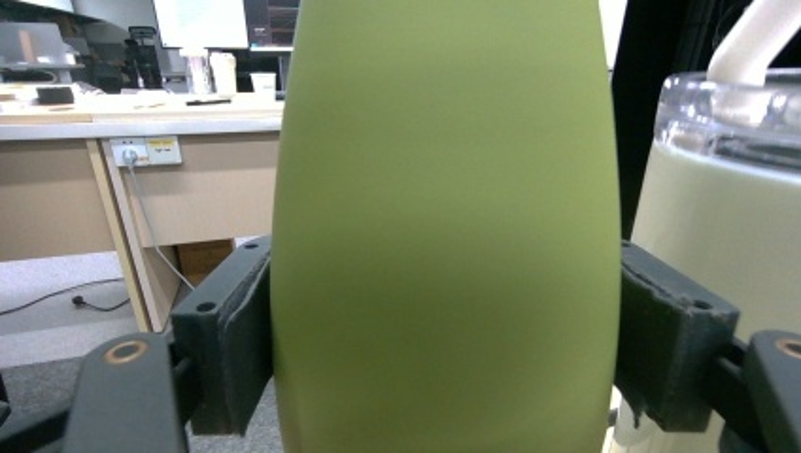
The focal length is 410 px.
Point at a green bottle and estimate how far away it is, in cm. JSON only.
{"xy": [444, 234], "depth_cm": 6.1}
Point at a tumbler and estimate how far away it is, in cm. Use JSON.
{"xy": [718, 218], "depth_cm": 10.0}
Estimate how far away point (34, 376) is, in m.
1.22
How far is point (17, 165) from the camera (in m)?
1.09
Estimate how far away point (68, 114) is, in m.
1.11
